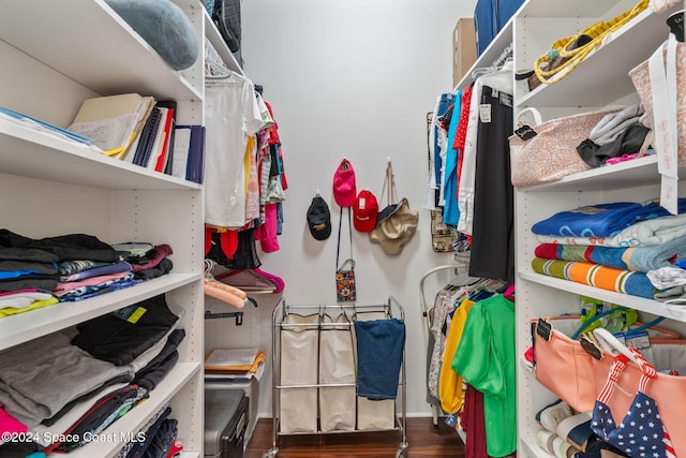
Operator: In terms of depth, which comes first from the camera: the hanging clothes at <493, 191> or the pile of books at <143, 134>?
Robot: the pile of books
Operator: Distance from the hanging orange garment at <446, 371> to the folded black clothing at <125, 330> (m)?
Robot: 1.382m
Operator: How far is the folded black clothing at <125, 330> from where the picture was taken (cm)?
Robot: 136.0cm
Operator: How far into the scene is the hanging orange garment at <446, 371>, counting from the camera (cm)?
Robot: 192.5cm
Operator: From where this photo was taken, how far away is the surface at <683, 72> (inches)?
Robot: 37.1in
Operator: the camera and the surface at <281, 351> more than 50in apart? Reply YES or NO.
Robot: YES
